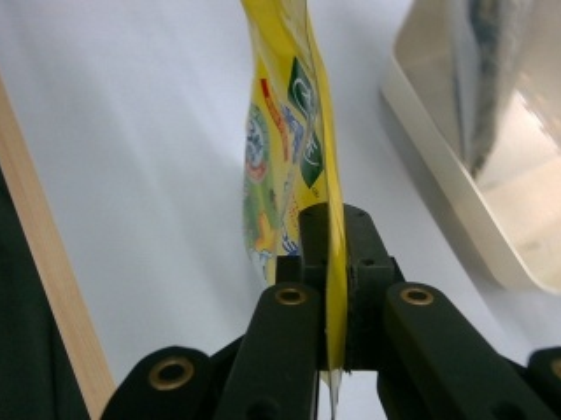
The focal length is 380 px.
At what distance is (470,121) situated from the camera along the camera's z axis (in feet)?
0.74

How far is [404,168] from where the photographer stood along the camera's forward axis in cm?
31.5

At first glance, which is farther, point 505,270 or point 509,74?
point 505,270

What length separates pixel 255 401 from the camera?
0.161 ft

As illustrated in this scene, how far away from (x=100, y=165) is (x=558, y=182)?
37.9 centimetres

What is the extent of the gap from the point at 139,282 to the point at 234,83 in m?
0.18

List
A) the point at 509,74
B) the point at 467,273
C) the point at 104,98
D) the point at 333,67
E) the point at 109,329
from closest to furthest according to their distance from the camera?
the point at 509,74 → the point at 109,329 → the point at 467,273 → the point at 104,98 → the point at 333,67

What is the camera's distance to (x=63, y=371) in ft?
1.01

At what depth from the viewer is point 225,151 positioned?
12.17 inches

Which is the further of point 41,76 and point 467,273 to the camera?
point 41,76

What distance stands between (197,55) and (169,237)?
0.16m

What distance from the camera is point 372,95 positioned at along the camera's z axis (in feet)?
1.10

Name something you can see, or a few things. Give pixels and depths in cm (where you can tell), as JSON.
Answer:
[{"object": "pouch", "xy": [286, 132]}, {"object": "wooden strip", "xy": [32, 228], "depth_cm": 28.3}]

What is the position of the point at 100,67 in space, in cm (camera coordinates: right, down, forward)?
(-15.0, -12.0, 32.5)

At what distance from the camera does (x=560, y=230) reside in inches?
11.98

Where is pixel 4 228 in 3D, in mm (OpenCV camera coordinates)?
(-247, 16, 350)

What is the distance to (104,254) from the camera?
279mm

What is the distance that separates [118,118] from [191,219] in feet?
0.35
